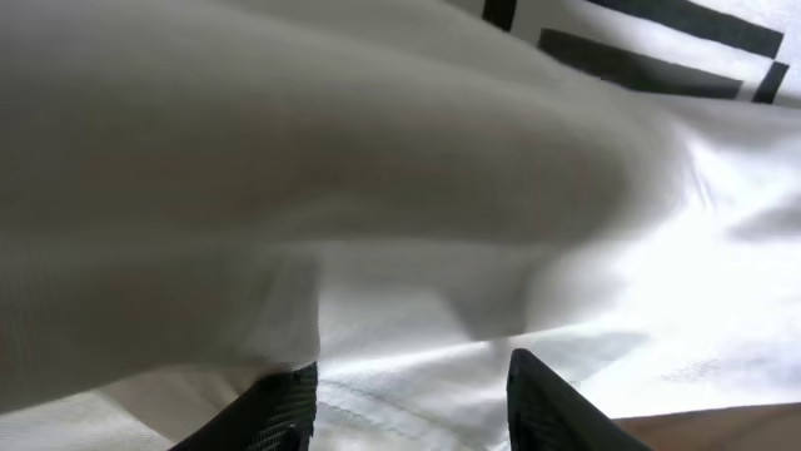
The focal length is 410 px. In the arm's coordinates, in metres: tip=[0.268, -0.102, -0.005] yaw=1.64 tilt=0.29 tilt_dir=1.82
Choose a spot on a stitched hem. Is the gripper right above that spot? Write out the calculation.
Stitched hem: pixel (401, 407)
Going straight down, the gripper lands at: (390, 344)
Gap right in the image ≈ 0.003 m
Gap up in the image ≈ -0.021 m
Image right, in the arm's axes = (cos(yaw), sin(yaw)) = (cos(1.64), sin(1.64)) = (-0.069, 0.998)
Image up, in the arm's axes = (-sin(yaw), cos(yaw)) = (-0.998, -0.069)
Move = gap right × image right + gap up × image up = 0.003 × (-0.069, 0.998) + (-0.021) × (-0.998, -0.069) = (0.021, 0.004) m
Goal = tip + move = (0.268, -0.102) + (0.021, 0.004) = (0.289, -0.098) m
Distance to move = √(0.021² + 0.004²) = 0.021 m
Lined up (within 0.02 m)? 0.021 ≥ 0.02, so no
